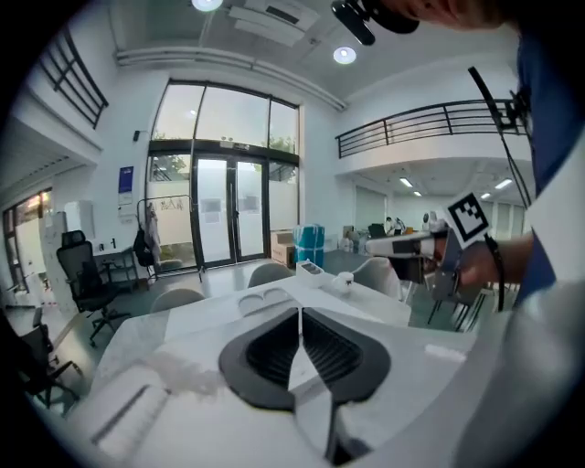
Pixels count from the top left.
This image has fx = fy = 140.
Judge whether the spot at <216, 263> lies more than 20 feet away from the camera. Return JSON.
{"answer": false}

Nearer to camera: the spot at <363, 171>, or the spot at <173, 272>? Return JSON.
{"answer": "spot at <173, 272>"}

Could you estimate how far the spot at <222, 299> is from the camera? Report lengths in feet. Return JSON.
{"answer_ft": 1.9}

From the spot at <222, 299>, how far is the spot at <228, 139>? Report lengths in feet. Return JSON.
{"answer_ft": 10.4}

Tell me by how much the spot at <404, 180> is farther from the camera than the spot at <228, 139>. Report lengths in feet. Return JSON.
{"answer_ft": 3.0}

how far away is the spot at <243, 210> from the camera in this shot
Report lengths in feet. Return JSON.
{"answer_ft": 9.5}

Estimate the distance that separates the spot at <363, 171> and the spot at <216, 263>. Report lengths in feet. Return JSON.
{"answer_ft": 14.2}

